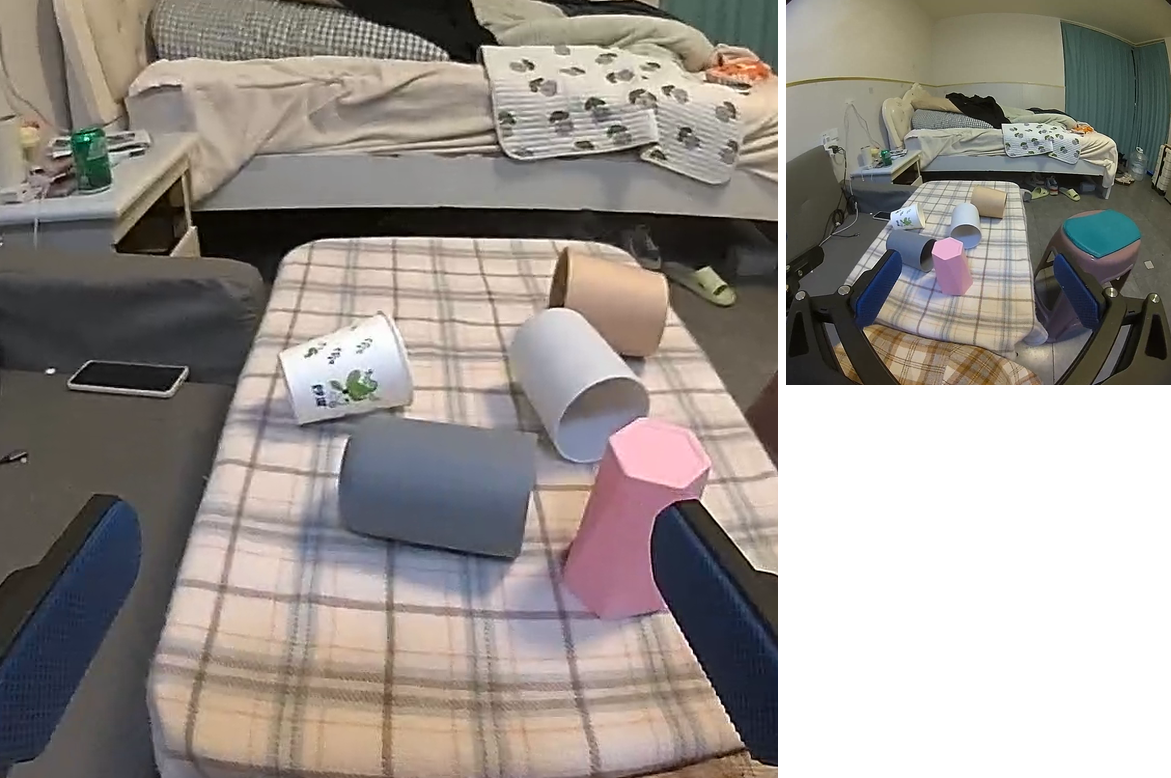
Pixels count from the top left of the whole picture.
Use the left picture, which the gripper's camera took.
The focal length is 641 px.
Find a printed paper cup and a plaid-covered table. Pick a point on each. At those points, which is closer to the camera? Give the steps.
Printed paper cup: pixel (346, 367), depth ~ 42.3 cm
Plaid-covered table: pixel (398, 639), depth ~ 29.8 cm
Depths: 29.8 < 42.3
Closer to the camera: plaid-covered table
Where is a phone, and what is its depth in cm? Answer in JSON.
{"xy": [127, 379], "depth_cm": 81.3}
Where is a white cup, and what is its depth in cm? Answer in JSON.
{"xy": [573, 383], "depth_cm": 38.9}
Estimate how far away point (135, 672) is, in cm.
46.1
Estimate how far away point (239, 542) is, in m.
0.352
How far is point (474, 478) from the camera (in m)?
0.318
